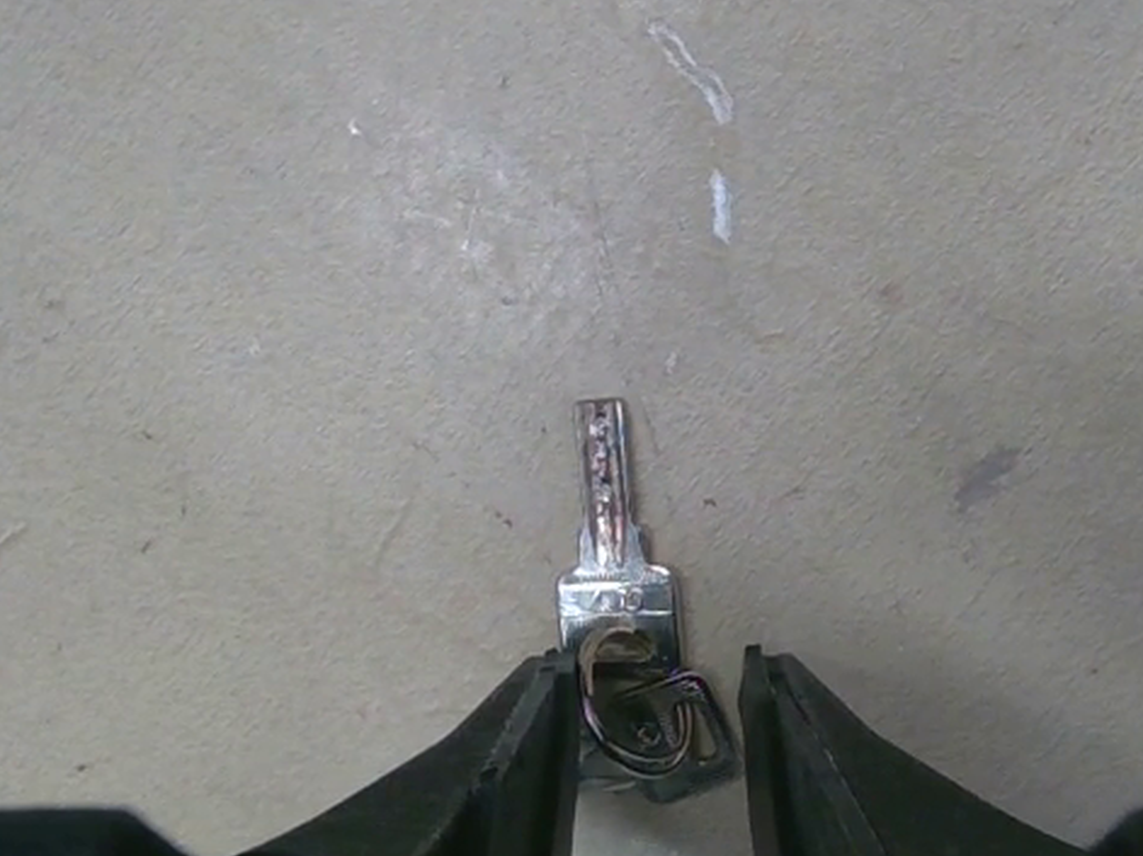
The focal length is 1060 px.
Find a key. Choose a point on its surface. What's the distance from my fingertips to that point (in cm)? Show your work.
Where the fingertips would meet: pixel (663, 652), depth ~ 14.8 cm
Key: pixel (661, 748), depth ~ 15.4 cm
Ahead = object depth - fingertip depth = 15.4 - 14.8 = 0.6 cm
Right of the fingertips ~ 0.0 cm
Down from the fingertips ~ 1.5 cm
Total distance = sqrt(ahead**2 + right**2 + down**2) = sqrt(0.6**2 + 0.0**2 + 1.5**2) = 1.6 cm
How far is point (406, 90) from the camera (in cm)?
15.3
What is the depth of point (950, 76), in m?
0.144
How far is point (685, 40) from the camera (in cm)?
14.8
